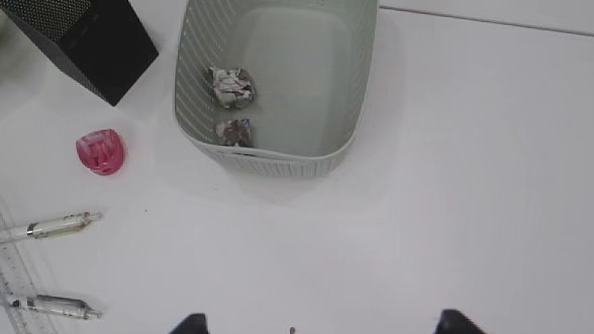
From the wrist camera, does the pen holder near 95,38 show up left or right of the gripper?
left
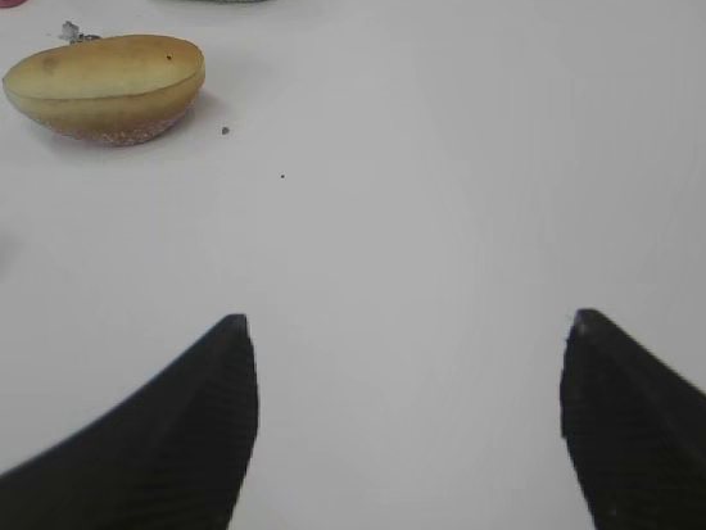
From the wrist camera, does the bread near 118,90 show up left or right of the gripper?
left
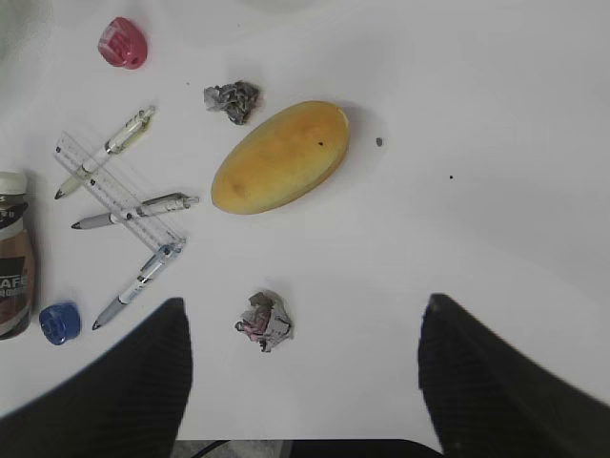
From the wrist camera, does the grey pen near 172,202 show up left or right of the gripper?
left
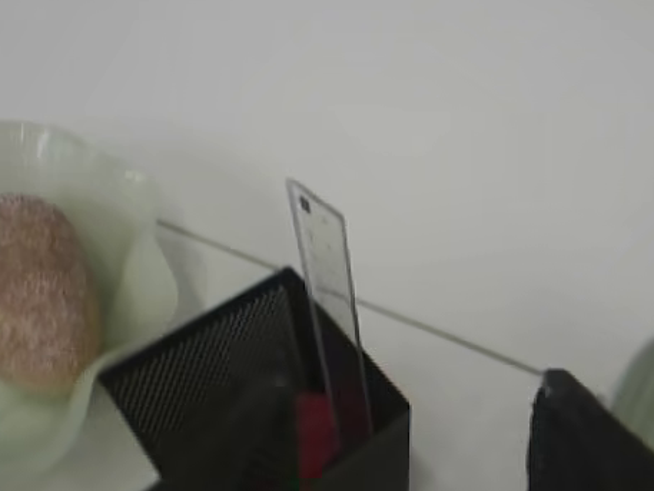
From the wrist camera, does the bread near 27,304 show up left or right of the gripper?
left
